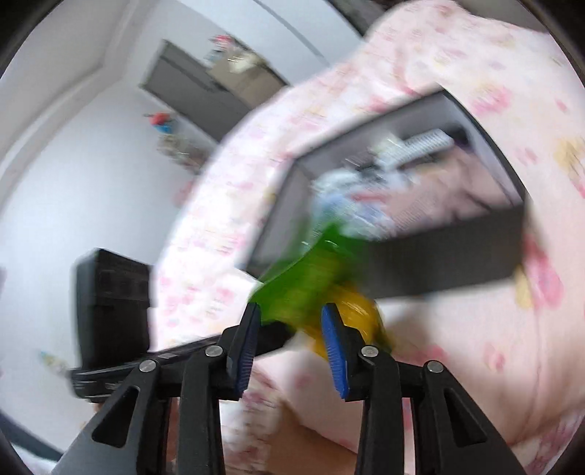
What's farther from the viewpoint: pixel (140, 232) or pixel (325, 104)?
pixel (140, 232)
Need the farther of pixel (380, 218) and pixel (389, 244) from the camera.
pixel (380, 218)
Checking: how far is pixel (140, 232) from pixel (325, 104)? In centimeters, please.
224.5 cm
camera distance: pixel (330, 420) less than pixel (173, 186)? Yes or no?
yes
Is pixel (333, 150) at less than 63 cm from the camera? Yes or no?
yes
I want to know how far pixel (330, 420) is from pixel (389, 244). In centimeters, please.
19.3 cm
